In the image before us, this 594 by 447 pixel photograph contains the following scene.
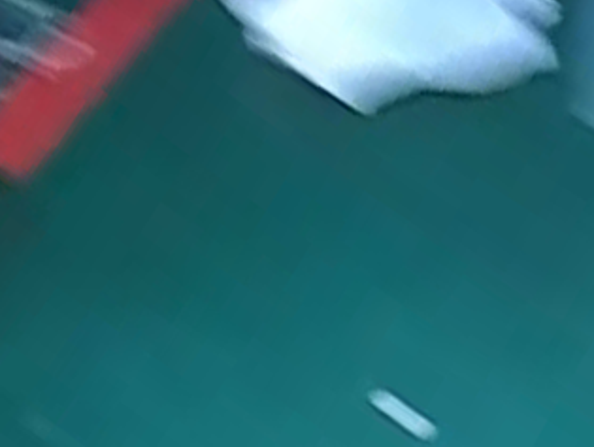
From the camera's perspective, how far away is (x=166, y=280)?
15.36 inches

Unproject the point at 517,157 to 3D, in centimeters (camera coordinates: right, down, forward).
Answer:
(6.5, -1.9, 41.8)

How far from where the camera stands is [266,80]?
0.420 m

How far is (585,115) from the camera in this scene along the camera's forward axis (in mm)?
426

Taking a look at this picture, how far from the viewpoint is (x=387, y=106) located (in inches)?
16.62

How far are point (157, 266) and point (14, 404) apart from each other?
0.053 m

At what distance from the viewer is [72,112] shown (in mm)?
417

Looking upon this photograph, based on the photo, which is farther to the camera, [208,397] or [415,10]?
[415,10]

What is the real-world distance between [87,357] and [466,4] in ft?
0.526

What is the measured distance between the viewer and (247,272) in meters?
0.392

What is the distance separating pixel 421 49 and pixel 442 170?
0.137ft

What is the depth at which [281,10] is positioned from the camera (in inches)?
17.08

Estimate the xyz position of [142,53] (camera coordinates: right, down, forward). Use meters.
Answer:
(-0.045, -0.049, 0.424)

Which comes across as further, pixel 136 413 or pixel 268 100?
pixel 268 100

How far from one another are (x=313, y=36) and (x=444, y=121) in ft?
0.152

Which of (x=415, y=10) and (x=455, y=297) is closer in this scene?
(x=455, y=297)

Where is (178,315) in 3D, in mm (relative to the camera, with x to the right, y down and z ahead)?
(-32, 25, 386)

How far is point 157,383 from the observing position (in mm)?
378

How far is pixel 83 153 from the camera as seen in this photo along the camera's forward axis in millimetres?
406

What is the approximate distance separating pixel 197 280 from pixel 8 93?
0.076 meters

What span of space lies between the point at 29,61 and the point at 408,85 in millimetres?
109
